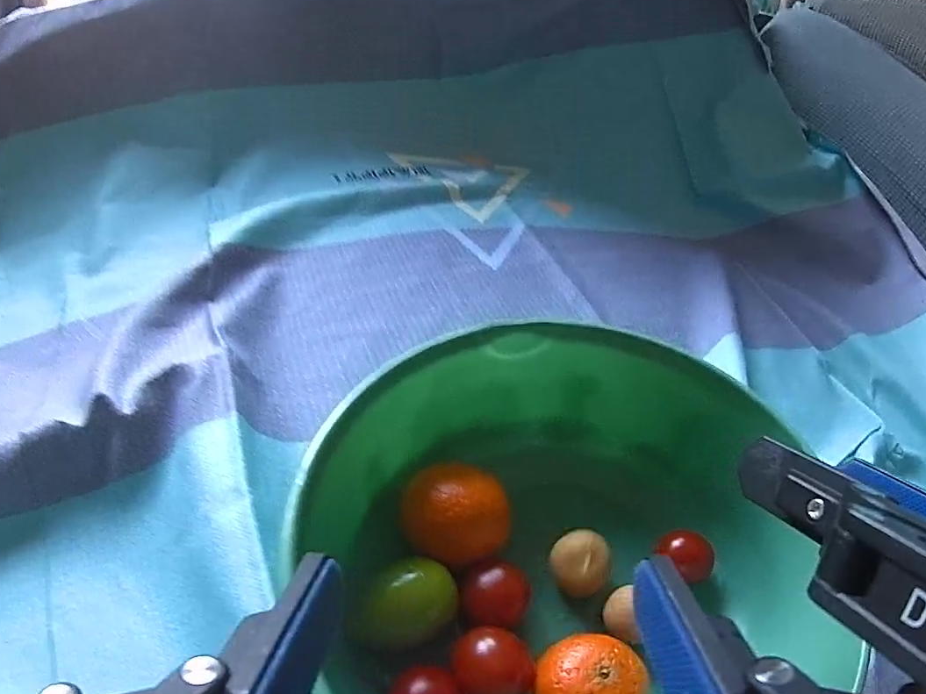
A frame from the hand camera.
- width (the green fruit): 1.2 inches
- nearest to cam (the green bowl|the orange at (592, 683)): The orange
